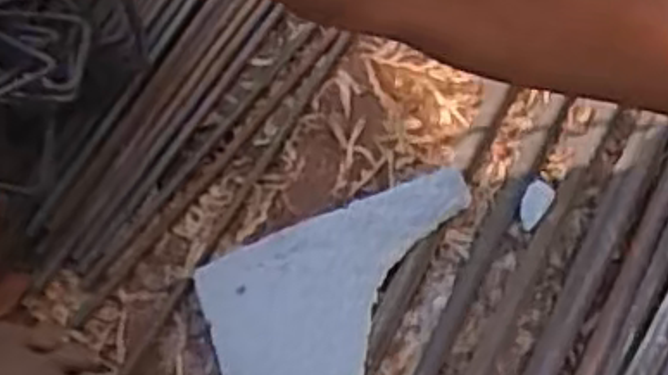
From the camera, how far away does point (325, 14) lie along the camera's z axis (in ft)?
1.26

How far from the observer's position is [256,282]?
1.992 ft

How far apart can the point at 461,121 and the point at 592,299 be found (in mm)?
145

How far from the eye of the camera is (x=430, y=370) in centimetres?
60.0

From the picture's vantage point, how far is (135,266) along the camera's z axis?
652 mm

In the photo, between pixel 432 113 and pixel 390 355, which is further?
pixel 432 113

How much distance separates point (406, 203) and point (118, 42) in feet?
0.69

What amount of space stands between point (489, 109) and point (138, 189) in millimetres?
236

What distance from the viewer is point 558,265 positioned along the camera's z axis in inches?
24.62

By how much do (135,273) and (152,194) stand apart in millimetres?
55

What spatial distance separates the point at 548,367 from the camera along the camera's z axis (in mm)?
597

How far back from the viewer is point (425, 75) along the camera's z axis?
686mm

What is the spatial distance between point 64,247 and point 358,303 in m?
0.20

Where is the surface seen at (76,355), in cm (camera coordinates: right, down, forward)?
(-15.5, 10.1, 61.8)

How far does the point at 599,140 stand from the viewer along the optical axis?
646mm

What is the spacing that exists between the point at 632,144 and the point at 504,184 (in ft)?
0.28

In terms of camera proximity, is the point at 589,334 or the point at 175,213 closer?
the point at 589,334

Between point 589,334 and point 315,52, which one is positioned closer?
point 589,334

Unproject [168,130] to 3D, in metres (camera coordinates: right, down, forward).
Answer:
(-0.111, -0.038, 0.686)

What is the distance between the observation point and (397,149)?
0.67 meters

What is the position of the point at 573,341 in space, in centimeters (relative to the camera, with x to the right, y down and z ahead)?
(14.2, 9.1, 59.9)
